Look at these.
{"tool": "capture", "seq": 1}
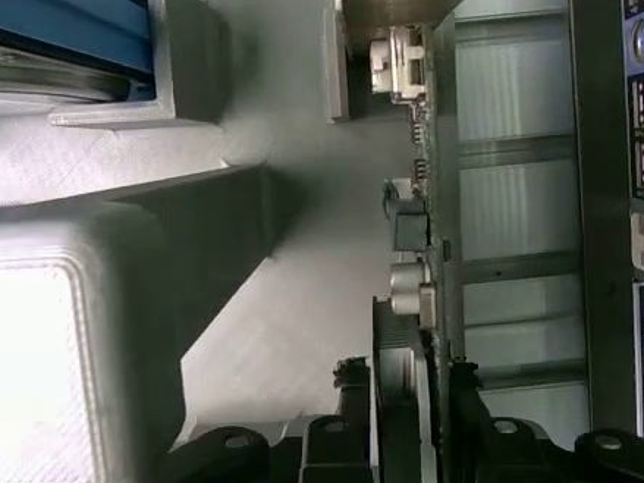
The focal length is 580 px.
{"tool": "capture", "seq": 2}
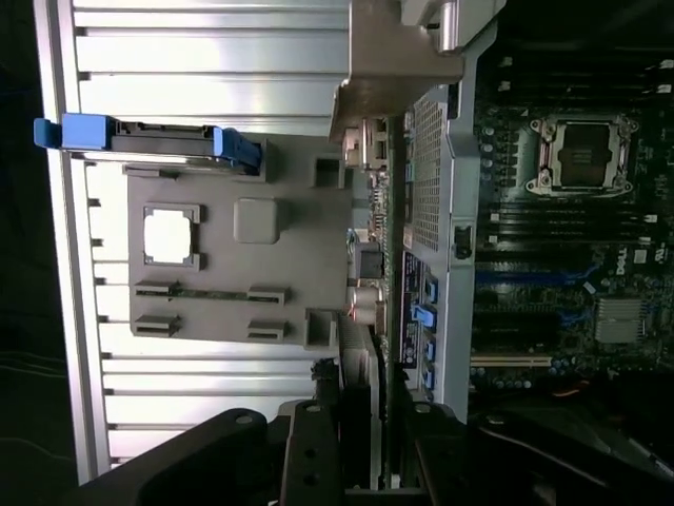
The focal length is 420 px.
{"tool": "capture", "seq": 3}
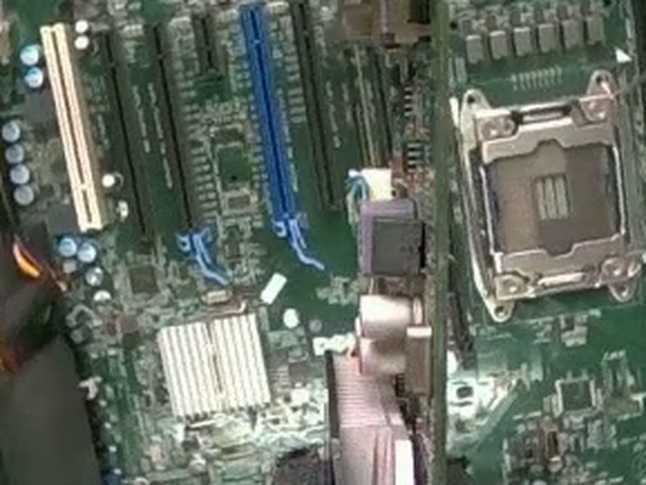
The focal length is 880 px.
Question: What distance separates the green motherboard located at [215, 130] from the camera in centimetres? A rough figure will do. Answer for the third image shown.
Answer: I'd estimate 38 cm.

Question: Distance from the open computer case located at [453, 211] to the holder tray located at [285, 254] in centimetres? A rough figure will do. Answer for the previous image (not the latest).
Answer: 21 cm

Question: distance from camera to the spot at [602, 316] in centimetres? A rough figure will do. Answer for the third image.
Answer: About 40 cm from the camera.

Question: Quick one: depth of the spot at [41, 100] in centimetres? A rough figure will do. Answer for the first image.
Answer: About 14 cm.

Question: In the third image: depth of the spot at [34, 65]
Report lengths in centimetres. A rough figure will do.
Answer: Around 37 cm.

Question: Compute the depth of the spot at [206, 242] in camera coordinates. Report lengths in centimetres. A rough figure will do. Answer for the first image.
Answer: The camera is 12 cm from the spot at [206, 242].

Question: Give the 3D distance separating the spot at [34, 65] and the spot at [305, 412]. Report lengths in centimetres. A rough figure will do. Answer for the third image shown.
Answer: Roughly 19 cm in a straight line.

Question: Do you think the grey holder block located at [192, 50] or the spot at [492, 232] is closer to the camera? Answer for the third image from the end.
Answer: That would be the grey holder block located at [192, 50].

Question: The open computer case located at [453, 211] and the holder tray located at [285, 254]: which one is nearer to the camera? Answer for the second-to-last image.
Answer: The open computer case is closer to the camera.

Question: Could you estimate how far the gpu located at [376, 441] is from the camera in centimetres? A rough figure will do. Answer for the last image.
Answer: It's about 13 cm away.

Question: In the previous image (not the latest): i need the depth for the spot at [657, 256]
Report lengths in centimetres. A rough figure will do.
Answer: I'd say 40 cm.

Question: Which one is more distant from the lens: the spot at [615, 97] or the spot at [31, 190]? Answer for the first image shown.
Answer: My answer is the spot at [31, 190].

